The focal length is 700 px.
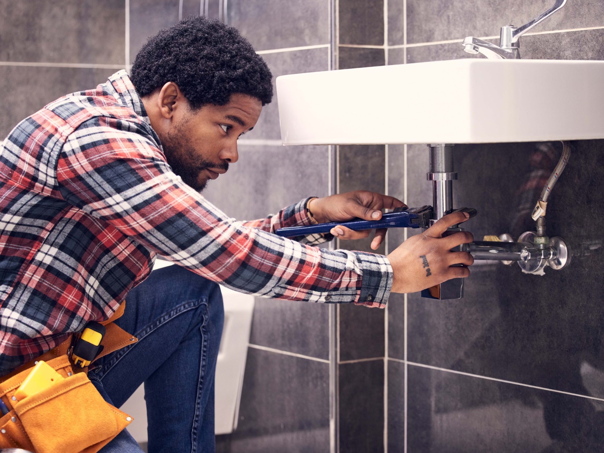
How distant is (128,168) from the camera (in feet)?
3.07

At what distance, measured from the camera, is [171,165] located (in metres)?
1.14

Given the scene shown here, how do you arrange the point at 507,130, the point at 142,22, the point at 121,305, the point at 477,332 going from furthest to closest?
the point at 142,22 → the point at 477,332 → the point at 121,305 → the point at 507,130

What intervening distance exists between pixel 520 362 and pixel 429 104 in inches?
25.3

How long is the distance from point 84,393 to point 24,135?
371 millimetres

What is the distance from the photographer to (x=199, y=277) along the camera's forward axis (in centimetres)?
134

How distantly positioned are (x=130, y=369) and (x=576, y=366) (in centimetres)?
82

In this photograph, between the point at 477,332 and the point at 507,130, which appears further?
the point at 477,332

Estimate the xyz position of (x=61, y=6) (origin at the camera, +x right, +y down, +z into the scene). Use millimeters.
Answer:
(-695, -636, 2050)

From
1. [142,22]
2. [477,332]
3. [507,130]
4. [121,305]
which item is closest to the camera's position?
[507,130]

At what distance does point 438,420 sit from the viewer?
5.08 ft

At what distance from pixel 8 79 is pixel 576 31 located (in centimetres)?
155

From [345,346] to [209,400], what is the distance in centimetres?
36

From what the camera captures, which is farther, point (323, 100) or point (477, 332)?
point (477, 332)

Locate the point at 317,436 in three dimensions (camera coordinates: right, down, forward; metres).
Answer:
(0.04, 0.49, 1.62)

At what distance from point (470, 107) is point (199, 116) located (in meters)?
0.43

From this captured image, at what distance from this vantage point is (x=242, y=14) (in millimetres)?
1677

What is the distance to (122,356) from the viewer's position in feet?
4.12

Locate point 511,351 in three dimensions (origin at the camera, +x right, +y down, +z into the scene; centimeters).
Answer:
(42, 25, 140)

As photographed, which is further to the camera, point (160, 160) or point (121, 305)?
point (121, 305)

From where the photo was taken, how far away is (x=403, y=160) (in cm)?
157

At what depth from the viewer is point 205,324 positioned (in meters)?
1.33

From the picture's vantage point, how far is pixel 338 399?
1584 mm
